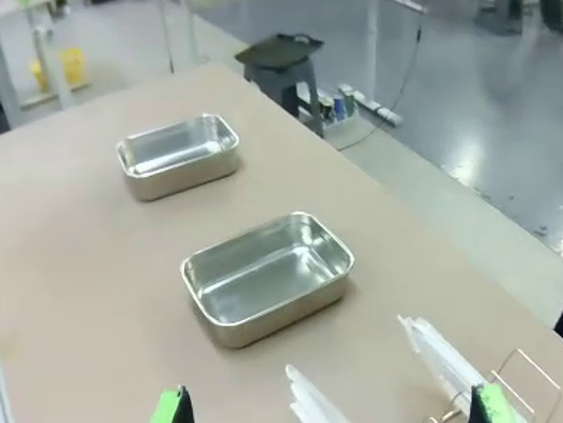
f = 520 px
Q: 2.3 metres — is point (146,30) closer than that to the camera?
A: no
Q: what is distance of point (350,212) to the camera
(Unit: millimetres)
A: Its depth is about 747 millimetres.
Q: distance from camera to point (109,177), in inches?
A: I'd say 33.6 inches.
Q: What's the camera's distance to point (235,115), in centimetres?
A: Point (235,115) sits about 98.8 centimetres away.
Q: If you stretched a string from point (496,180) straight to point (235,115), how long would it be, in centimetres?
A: It comes to 168.8 centimetres.
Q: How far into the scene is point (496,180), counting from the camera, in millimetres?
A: 2274 millimetres or so.
